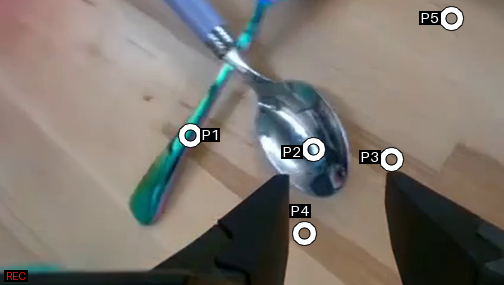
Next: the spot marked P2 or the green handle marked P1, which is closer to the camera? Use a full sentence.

In this photo, of the spot marked P2 and the green handle marked P1, the one closer to the camera is the spot marked P2.

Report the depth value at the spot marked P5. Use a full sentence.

From the lens, the spot marked P5 is about 13.5 cm away.

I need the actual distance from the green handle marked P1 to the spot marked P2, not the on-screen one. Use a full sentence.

As the crow flies, the green handle marked P1 to the spot marked P2 is 6.3 cm.

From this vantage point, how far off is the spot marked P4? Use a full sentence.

Looking through the camera, the spot marked P4 is about 16.2 cm away.

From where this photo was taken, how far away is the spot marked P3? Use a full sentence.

The spot marked P3 is at a depth of 14.5 cm.

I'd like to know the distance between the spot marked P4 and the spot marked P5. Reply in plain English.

Straight-line distance, the spot marked P4 to the spot marked P5: 10.3 cm.

